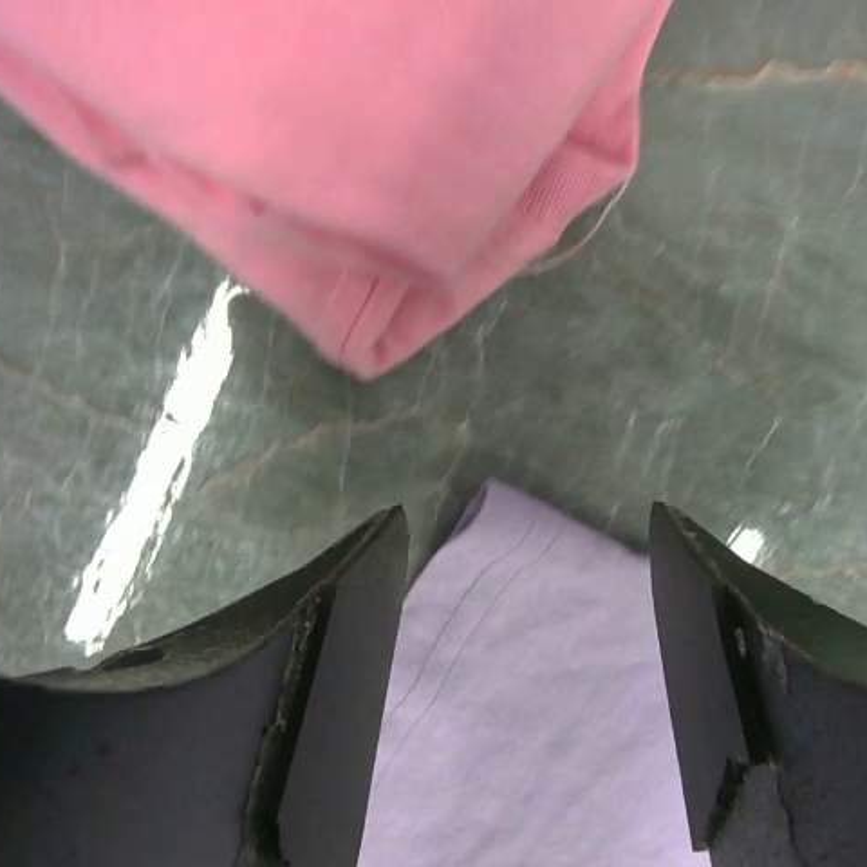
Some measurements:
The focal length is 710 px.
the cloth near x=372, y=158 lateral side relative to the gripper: left
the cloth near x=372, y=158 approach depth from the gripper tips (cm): 2.3
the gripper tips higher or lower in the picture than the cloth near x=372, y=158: lower
